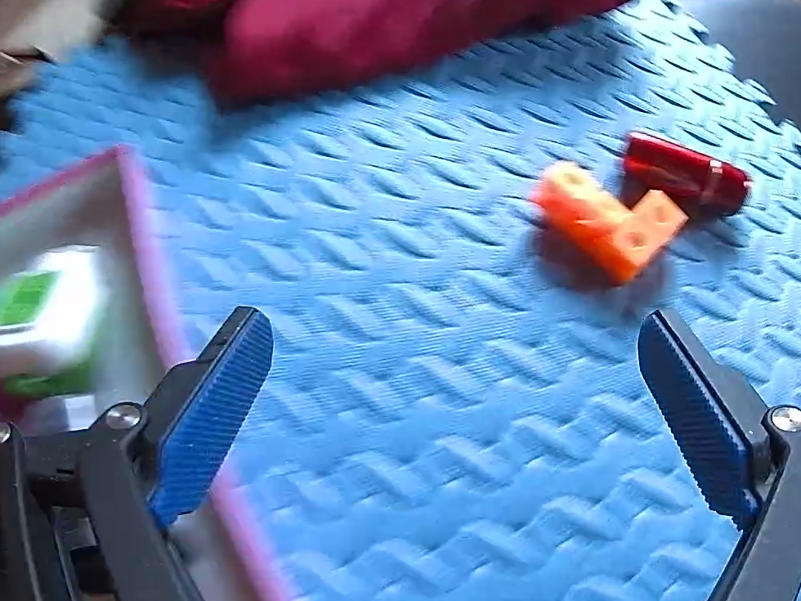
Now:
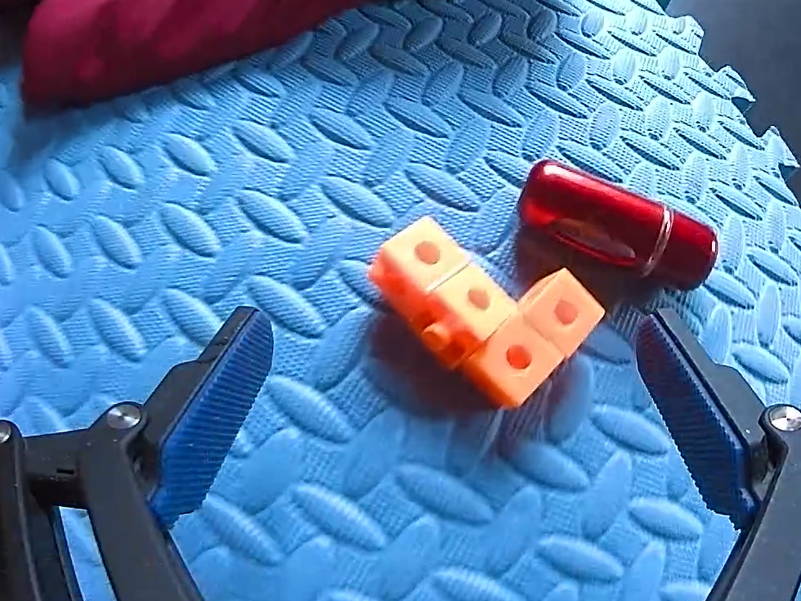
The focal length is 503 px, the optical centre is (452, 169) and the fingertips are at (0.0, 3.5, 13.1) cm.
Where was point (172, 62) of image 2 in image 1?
[351, 73]
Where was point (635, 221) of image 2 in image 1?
[696, 166]
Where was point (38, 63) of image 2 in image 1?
[236, 68]
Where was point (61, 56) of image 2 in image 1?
[259, 64]
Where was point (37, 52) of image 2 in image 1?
[235, 60]
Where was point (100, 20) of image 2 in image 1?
[289, 38]
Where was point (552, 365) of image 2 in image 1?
[658, 245]
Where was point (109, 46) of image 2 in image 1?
[298, 58]
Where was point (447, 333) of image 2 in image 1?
[590, 223]
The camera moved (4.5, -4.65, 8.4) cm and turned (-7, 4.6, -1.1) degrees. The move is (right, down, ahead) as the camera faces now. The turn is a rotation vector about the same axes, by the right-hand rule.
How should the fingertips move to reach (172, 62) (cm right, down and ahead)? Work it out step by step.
Same point in image 1: (351, 73)
Lens distortion: too large to triangulate
Depth by eye: about 19.7 cm
Right of the camera: about -12.6 cm
Down from the camera: about -4.8 cm
Offset = (right, down, depth) - fingertips = (-12.6, -4.8, 19.7) - (0.0, 3.5, 13.1) = (-12.6, -8.3, 6.6) cm
Would the fingertips close on that exact spot? no
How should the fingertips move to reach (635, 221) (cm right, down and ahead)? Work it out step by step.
Same point in image 1: (696, 166)
Lens distortion: large, but it has little effect on this depth
Corrected for the turn = (696, 166) rotated by (7, -4.6, 1.1) degrees = (650, 110)
Parallax in y = 110 - 221 = -111 px
Pixels from centre = 110 - 169 = -59 px
Depth = (focal length * move down - pixels from centre * move ahead) / parallax = (503 * (-4.65) - (-59) * 8.4) / (-111) = (-2338.95 - (-495.6)) / (-111) = -1843.35 / (-111) = 16.6 cm
Right of the camera: about 6.4 cm
Down from the camera: about 1.8 cm
Offset = (right, down, depth) - fingertips = (6.4, 1.8, 16.6) - (0.0, 3.5, 13.1) = (6.4, -1.7, 3.5) cm
Would the fingertips close on that exact spot? no
